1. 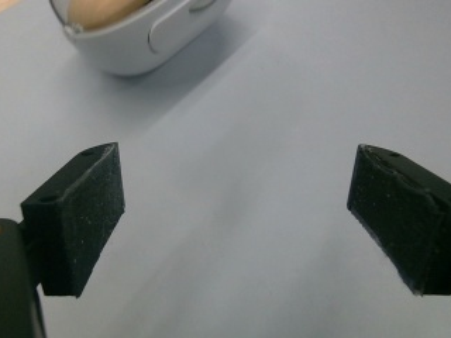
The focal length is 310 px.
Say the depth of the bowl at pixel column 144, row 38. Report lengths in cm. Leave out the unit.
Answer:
17.6
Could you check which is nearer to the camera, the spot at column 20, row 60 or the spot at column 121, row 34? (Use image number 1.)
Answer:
spot at column 121, row 34
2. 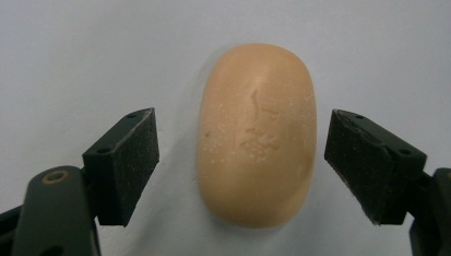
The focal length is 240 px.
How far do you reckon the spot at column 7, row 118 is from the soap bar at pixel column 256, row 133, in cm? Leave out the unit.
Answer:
13.7
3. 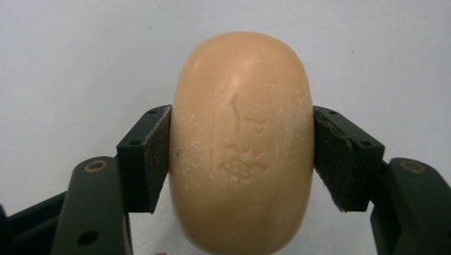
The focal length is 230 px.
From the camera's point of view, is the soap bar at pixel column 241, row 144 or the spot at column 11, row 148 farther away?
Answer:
spot at column 11, row 148
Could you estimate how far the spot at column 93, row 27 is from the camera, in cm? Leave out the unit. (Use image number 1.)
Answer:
17.0
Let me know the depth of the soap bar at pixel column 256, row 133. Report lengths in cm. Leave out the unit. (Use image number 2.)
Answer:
10.5
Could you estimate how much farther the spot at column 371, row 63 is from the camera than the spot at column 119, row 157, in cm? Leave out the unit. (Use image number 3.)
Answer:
9.3
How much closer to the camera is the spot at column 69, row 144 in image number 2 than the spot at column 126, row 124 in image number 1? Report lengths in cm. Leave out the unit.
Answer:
7.8
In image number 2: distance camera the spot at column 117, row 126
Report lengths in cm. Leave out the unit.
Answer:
8.6
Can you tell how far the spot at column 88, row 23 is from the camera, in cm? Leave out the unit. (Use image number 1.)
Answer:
17.1
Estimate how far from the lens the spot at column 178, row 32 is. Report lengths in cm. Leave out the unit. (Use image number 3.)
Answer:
16.6
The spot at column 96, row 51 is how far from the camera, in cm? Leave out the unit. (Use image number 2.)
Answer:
14.0
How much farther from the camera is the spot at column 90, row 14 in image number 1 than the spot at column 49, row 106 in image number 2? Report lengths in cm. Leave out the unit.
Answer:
3.8
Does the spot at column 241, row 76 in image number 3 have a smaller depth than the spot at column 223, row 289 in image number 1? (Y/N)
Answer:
Y
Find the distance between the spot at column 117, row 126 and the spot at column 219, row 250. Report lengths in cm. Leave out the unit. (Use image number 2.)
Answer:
8.2
